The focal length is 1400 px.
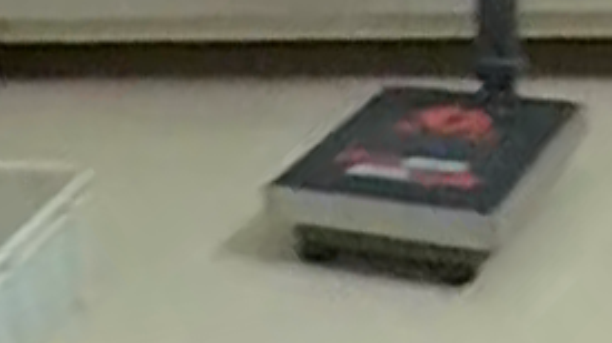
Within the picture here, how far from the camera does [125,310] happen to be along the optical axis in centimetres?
164.6

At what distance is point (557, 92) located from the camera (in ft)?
6.87

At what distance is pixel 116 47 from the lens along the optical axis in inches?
97.08

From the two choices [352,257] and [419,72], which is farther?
[419,72]

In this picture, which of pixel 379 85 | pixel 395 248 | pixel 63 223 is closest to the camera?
pixel 63 223

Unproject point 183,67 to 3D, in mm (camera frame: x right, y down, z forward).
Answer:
(-215, -182, 2454)

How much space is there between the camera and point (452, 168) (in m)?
1.86

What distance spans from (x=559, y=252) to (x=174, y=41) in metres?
0.94

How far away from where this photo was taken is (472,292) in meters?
1.74

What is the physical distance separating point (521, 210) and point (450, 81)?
0.36 meters

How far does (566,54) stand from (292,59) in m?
0.48

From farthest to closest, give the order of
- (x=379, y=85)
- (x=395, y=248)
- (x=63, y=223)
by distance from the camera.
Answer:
(x=379, y=85), (x=395, y=248), (x=63, y=223)

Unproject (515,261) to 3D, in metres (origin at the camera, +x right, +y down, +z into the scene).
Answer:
(0.257, 0.111, 1.737)

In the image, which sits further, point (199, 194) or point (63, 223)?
point (199, 194)

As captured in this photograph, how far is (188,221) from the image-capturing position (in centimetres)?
181.6

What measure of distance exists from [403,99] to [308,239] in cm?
35.6

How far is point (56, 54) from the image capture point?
8.043 feet

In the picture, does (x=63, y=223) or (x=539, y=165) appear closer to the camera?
(x=63, y=223)

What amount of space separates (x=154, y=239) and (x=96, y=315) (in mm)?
154

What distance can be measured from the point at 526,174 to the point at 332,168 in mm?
255

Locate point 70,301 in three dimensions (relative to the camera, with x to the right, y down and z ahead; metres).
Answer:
(-0.277, 0.153, 1.624)

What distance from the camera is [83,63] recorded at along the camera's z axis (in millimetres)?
2489

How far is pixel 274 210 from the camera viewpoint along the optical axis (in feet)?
6.00
